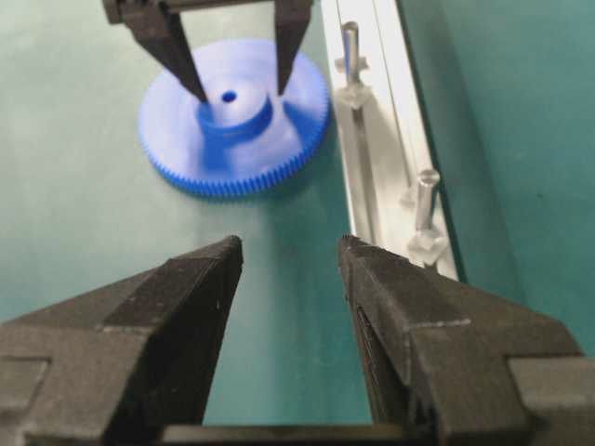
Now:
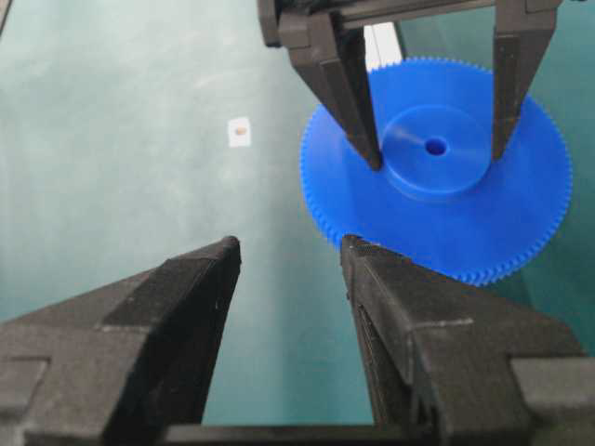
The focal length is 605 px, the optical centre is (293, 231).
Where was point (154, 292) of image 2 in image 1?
on the gripper
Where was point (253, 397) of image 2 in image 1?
[247, 395]
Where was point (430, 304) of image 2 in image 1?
on the gripper
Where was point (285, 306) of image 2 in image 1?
[280, 302]
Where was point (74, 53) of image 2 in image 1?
[59, 29]
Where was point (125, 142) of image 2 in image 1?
[113, 126]
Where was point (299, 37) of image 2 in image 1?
moved
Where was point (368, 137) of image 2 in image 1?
moved
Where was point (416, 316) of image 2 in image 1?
on the gripper
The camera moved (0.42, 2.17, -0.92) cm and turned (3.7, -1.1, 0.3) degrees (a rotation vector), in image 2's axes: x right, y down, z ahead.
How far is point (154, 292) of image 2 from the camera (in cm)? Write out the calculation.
Same point in image 1: it moves with the camera, so can't triangulate
Estimated depth ≈ 10.4 cm
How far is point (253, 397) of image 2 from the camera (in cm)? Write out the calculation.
Same point in image 1: (247, 395)
Lens distortion: small
With the camera's turn undone = (247, 395) rotated by (-3.7, 1.1, -0.3) degrees = (259, 438)
Parallax in y = 438 - 397 = 41 px
Pixels from centre = 438 - 231 = 207 px
Depth = (focal length * move down - pixels from centre * move ahead) / parallax = (605 * 2.17 - 207 * (-0.92)) / 41 = (1312.85 - (-190.44)) / 41 = 1503.29 / 41 = 36.7 cm
